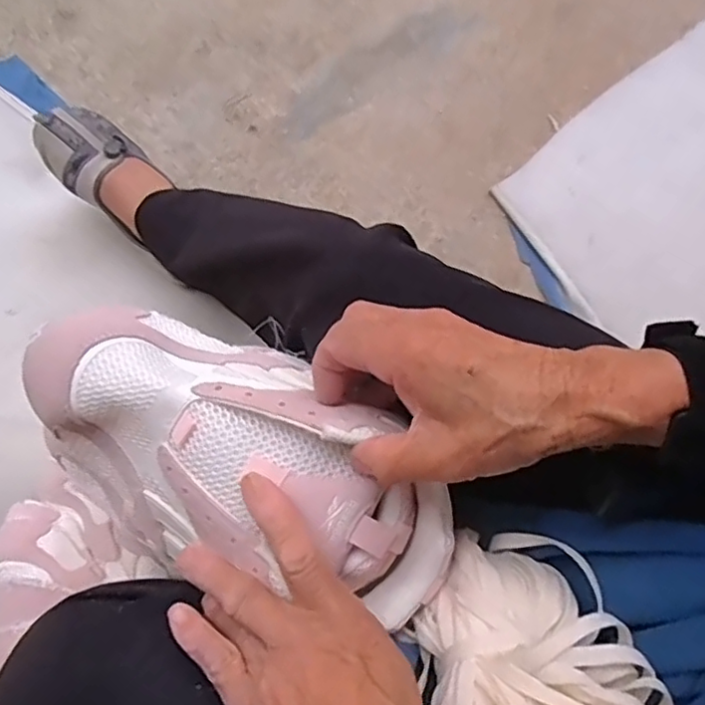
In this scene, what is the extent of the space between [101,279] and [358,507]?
21.64 inches

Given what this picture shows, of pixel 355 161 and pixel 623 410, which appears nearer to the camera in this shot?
pixel 623 410

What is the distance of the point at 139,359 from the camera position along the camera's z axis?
0.320 m

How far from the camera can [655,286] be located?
776 mm

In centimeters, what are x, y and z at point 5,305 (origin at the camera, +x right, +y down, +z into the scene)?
(-39.9, -5.4, 73.8)

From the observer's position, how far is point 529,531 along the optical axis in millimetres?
352

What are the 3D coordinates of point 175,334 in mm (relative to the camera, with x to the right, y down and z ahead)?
(-98, -10, 356)

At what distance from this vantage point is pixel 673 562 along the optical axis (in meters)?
0.322

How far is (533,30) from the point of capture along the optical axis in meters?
0.854

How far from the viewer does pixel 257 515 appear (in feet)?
0.958

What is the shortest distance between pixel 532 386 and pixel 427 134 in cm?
63.0

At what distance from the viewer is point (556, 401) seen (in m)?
0.261

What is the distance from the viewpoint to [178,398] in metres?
0.318

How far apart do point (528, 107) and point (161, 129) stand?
46.9 cm

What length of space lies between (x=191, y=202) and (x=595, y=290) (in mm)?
470

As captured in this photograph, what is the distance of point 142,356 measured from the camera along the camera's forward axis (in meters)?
0.323

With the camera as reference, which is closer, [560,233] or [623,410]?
[623,410]

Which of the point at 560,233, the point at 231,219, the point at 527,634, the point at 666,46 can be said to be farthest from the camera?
the point at 666,46

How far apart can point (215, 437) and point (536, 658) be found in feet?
0.588

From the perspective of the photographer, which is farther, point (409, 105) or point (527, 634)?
point (409, 105)

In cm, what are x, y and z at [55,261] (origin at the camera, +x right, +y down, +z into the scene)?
(-34.8, -10.7, 75.1)

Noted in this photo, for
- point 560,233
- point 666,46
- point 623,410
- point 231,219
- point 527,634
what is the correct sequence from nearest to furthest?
point 623,410 < point 527,634 < point 231,219 < point 560,233 < point 666,46

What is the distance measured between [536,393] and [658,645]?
0.145 m
